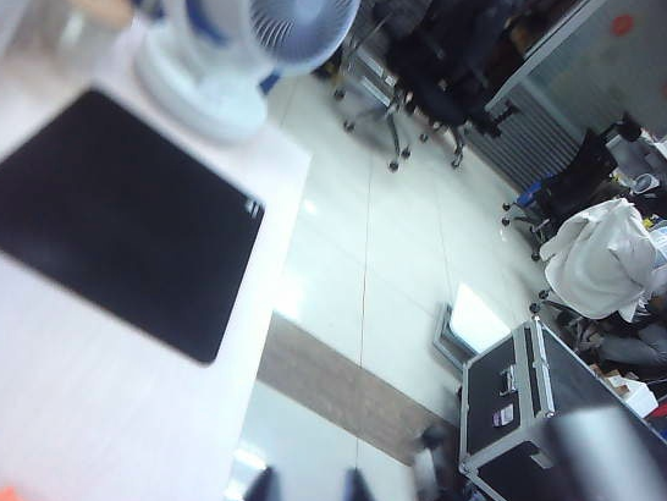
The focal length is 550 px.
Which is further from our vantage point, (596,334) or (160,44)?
(596,334)

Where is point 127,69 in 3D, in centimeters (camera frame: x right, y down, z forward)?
(-28.9, -25.5, 80.5)

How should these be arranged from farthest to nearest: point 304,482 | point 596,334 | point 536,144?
1. point 536,144
2. point 596,334
3. point 304,482

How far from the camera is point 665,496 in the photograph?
173mm

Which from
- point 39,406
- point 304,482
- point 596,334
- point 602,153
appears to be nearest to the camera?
point 39,406

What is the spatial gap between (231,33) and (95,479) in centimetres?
53.9

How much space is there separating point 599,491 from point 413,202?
3256mm

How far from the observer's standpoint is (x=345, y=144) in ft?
10.623

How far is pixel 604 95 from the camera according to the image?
4654 millimetres

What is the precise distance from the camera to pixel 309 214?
246.5 cm

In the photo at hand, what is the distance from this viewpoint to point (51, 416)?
44.7 centimetres

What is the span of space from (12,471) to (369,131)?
11.172 feet

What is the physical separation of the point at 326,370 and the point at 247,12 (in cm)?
138.2

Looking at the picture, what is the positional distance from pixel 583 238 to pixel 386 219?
133.9cm

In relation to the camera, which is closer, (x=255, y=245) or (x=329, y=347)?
(x=255, y=245)

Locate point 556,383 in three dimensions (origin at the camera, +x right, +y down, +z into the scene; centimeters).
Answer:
(75.3, 44.8, 183.7)

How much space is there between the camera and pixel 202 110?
2.597ft

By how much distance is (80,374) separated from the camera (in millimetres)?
483

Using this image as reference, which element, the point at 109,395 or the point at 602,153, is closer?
the point at 109,395

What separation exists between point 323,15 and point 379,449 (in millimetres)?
1439

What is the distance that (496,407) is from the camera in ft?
6.274

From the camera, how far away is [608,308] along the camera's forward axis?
3.325 meters

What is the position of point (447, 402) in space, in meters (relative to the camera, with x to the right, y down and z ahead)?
(0.468, 0.624, 2.250)
